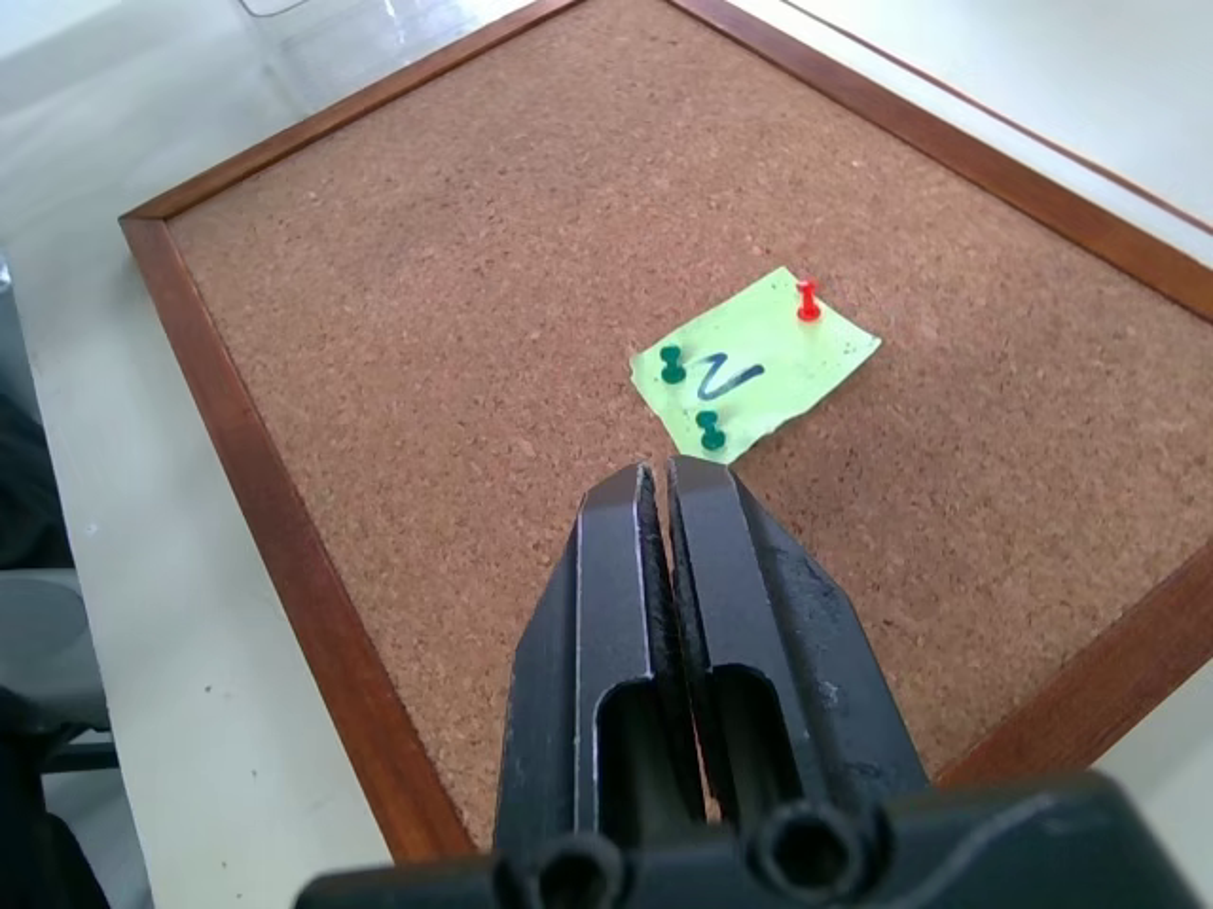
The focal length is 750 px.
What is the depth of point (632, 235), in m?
0.284
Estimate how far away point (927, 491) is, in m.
0.224
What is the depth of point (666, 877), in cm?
5.1
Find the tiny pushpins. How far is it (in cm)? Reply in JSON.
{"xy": [713, 438], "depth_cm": 23.3}
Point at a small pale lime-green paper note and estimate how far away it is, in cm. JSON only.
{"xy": [753, 364], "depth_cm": 24.5}
